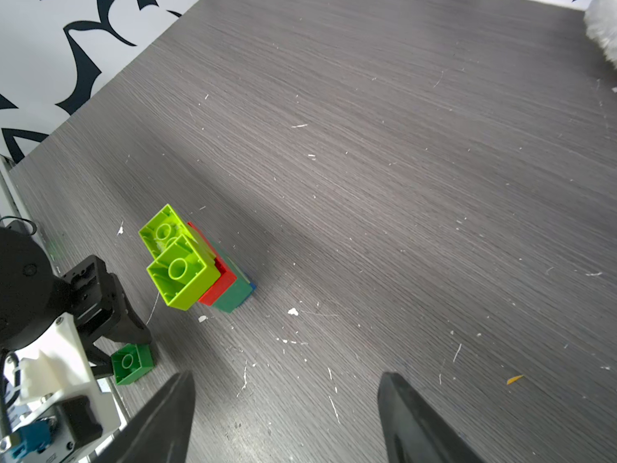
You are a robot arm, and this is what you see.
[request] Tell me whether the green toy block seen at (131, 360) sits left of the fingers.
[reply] yes
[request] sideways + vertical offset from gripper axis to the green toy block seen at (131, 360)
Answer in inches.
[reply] left 6.9 in; down 6.5 in
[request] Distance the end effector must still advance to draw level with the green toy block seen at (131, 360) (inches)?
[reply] about 5.7 in
